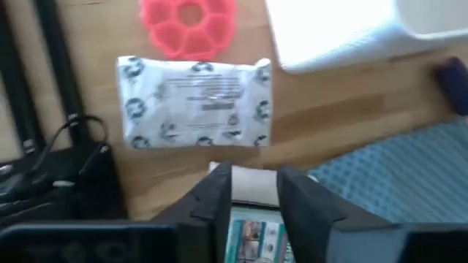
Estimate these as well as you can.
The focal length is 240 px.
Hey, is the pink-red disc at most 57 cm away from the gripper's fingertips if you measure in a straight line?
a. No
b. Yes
b. Yes
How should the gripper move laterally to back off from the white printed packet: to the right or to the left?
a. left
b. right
b. right
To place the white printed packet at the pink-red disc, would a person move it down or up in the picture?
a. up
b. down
a. up
